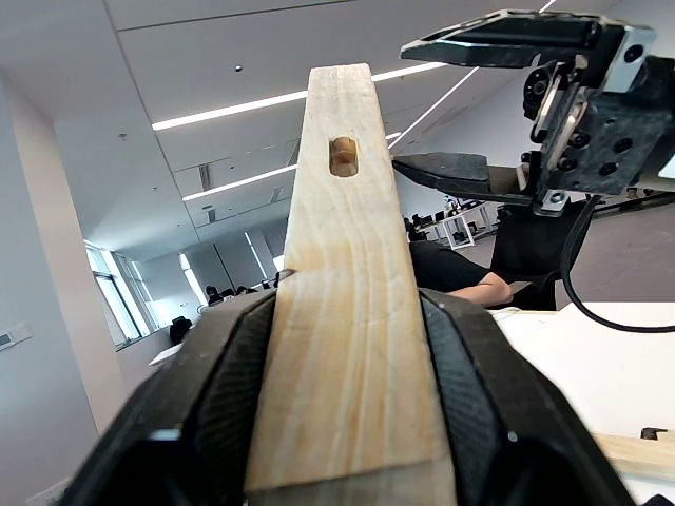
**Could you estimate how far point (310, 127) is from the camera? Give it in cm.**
Around 13.1 cm.

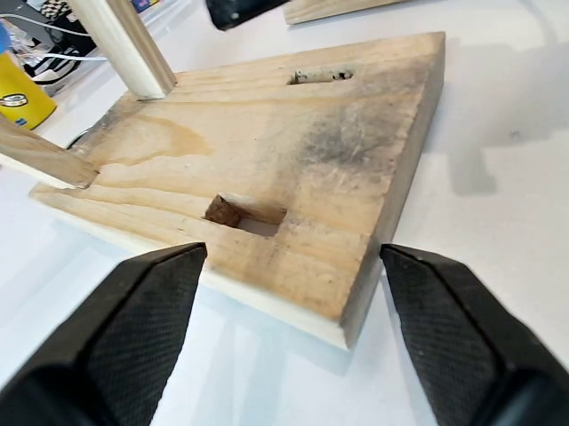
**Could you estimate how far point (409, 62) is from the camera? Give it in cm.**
Around 12.0 cm.

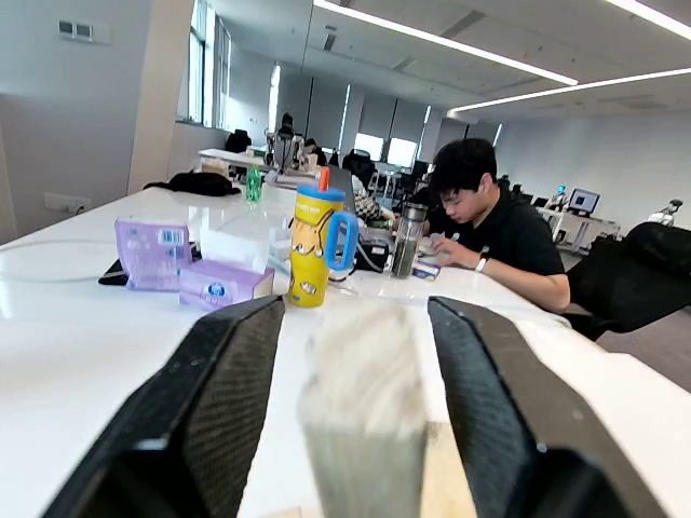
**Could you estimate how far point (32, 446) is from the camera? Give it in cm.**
Around 26.1 cm.

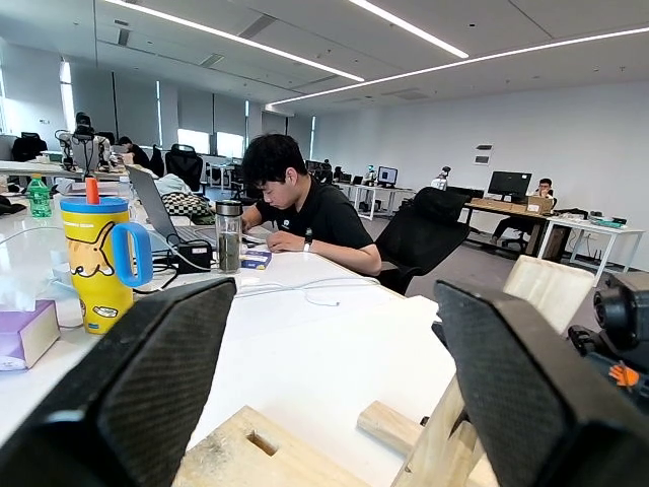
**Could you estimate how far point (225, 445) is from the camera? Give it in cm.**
Around 23.9 cm.

